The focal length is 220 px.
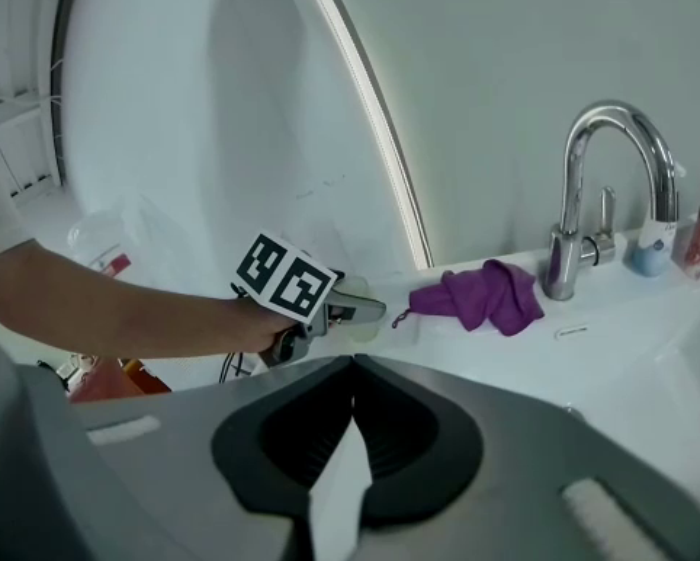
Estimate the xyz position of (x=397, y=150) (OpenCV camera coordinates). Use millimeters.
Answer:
(102, -276, 409)

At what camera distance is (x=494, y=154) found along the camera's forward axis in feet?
1.139

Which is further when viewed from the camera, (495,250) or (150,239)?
(150,239)

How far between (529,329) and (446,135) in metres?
0.378

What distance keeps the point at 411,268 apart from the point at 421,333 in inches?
5.85

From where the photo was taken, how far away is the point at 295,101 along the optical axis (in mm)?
282

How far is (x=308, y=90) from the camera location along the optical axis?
26.7 cm

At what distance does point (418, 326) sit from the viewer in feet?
1.145

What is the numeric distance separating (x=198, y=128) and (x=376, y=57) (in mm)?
428

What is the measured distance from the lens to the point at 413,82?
0.309 meters

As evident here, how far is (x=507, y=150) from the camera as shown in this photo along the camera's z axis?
332mm

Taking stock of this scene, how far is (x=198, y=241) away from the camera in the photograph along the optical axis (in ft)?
2.067

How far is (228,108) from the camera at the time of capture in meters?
0.322

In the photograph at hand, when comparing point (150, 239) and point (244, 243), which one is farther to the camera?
point (150, 239)

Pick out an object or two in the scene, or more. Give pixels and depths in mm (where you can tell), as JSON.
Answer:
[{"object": "chrome faucet", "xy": [571, 188]}, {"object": "purple cloth", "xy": [484, 295], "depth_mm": 294}]

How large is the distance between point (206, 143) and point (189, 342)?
452 millimetres

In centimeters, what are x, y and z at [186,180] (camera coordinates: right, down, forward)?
(-45.9, -26.2, 48.5)

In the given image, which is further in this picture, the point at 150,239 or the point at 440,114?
the point at 150,239
